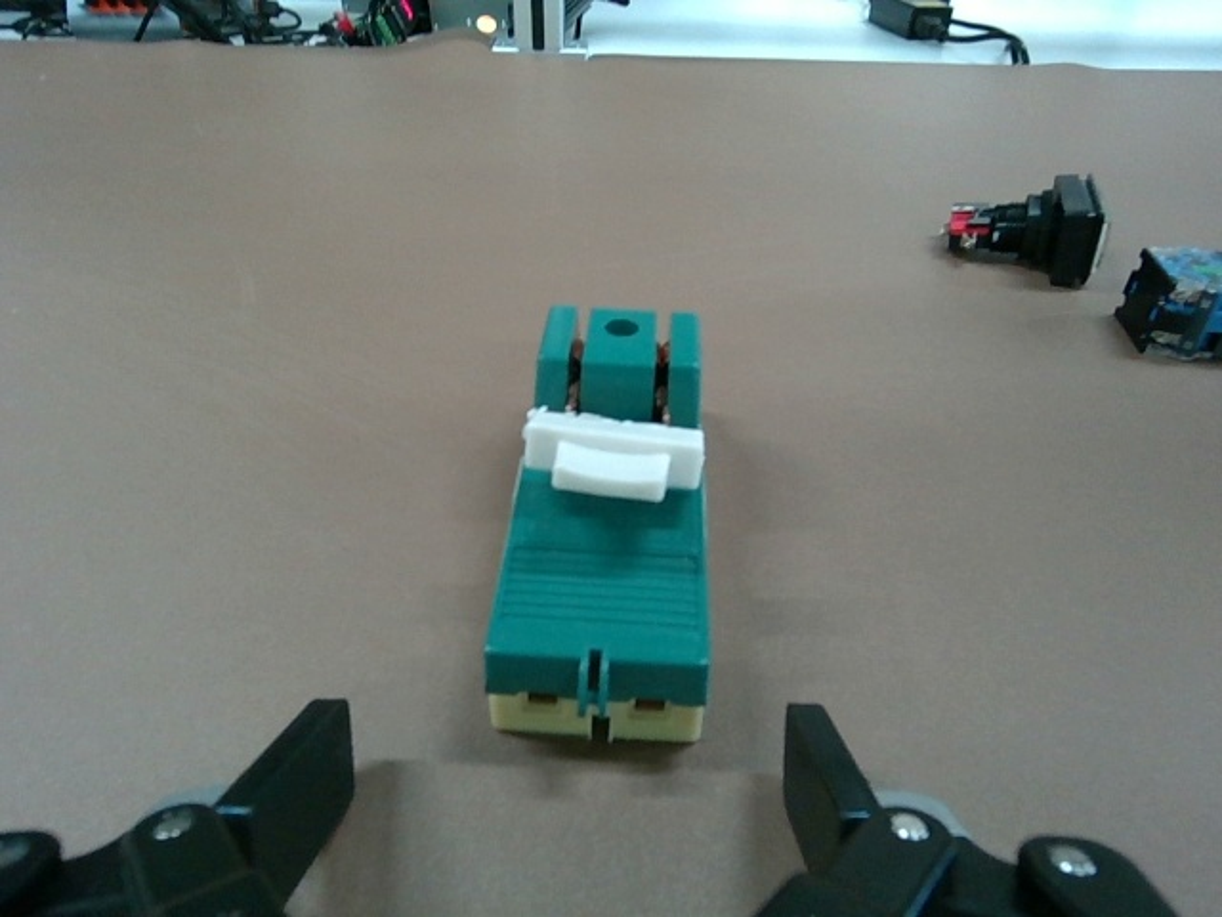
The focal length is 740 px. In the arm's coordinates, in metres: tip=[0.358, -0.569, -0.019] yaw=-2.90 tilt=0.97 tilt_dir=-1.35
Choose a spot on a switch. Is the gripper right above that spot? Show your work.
Switch: pixel (604, 574)
Spot straight below the gripper: (570, 746)
Error right in the picture ≈ 0.007 m
Error up in the picture ≈ 0.016 m
Picture right, in the arm's axes = (cos(yaw), sin(yaw)) = (cos(-2.90), sin(-2.90)) = (-0.971, -0.239)
Picture up, in the arm's axes = (-sin(yaw), cos(yaw)) = (0.239, -0.971)
Move = error right × picture right + error up × picture up = 0.007 × (-0.971, -0.239) + 0.016 × (0.239, -0.971) = (-0.003, -0.017) m
Target = tip + move = (0.358, -0.569) + (-0.003, -0.017) = (0.355, -0.586) m
Distance to move = √((-0.003)² + (-0.017)²) = 0.017 m
Lined up (within 0.02 m)? 0.017 < 0.02, so yes
